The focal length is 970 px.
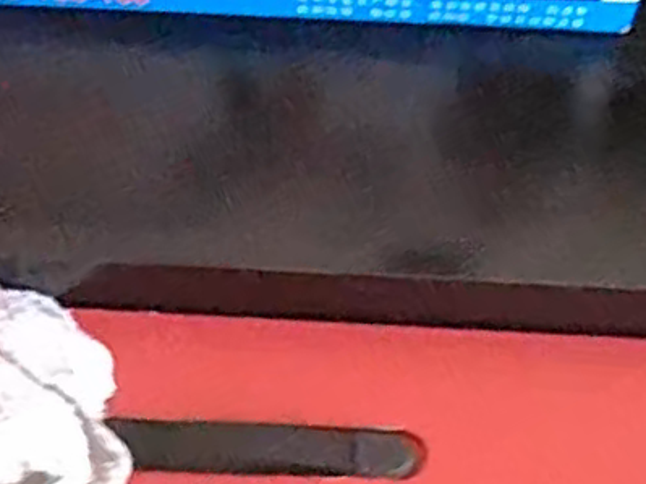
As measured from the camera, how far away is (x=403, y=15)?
60.8cm

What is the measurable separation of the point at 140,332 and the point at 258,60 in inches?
9.21

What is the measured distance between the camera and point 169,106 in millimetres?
676

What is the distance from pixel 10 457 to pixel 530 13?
39.5 cm

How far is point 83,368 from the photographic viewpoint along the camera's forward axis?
1.562 feet

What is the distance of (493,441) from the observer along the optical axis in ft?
1.584

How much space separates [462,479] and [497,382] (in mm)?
59

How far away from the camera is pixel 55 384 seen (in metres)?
0.454

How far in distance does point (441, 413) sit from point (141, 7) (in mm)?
311

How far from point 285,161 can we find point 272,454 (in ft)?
0.937

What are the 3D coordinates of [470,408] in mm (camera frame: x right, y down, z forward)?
(76, 87, 491)

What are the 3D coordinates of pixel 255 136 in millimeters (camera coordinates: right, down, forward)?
(-47, -73, 696)

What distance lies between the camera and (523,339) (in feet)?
1.689

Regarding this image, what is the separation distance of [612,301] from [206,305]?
0.219 metres

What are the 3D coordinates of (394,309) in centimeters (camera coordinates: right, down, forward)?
(3.9, 3.7, 52.2)

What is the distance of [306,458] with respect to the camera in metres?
0.472

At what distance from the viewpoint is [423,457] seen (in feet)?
1.555

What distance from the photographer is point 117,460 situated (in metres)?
0.456
